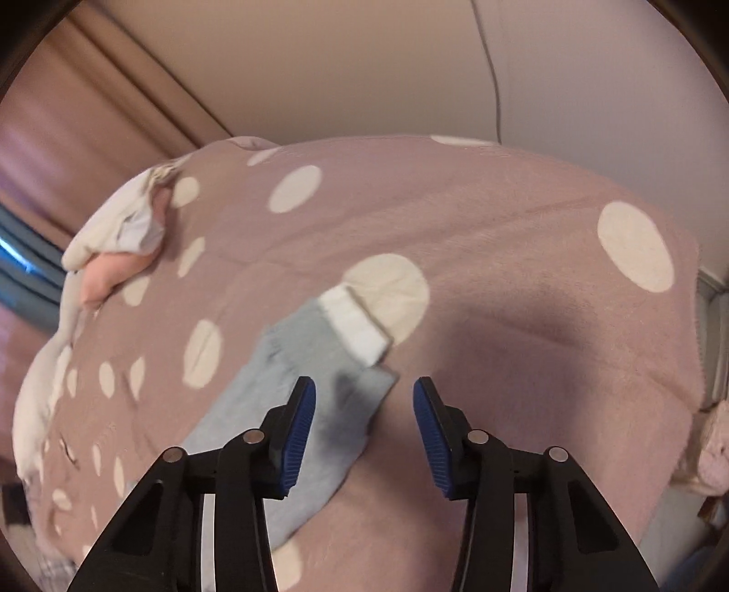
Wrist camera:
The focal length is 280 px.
**Is the surface at 299,282 nearer to the camera than the surface at 541,400, or the other way round? Use a full sentence.**
From the camera's viewpoint, the closer of the surface at 541,400 and the surface at 299,282 is the surface at 541,400.

**How far from the surface at 541,400 is the surface at 230,206? Use a full sentence.**
The surface at 230,206 and the surface at 541,400 are 40.7 cm apart.

**How far does the surface at 228,159 lie from the point of view of this shot? Use a full sentence.**
The camera sees the surface at 228,159 at a depth of 43.1 cm.

**Less than 54 cm between the lens and the surface at 223,329?**
Yes

**What is the distance between the surface at 182,249 and the surface at 479,171, measured point to point? Use a full sentence.**
Taking depth into account, the surface at 182,249 and the surface at 479,171 are 42.9 cm apart.

**What is the true 3D distance from the surface at 299,282 to the surface at 223,329? Use a full sentence.**
In the real scene, the surface at 299,282 and the surface at 223,329 are separated by 9.3 cm, point to point.

**The surface at 479,171 or the surface at 182,249: which one is farther away from the camera? Use a full sentence.**
Comparing the surface at 479,171 with the surface at 182,249, the object at greater depth is the surface at 182,249.

**how about the surface at 230,206, is it farther than 44 cm from the camera**
No

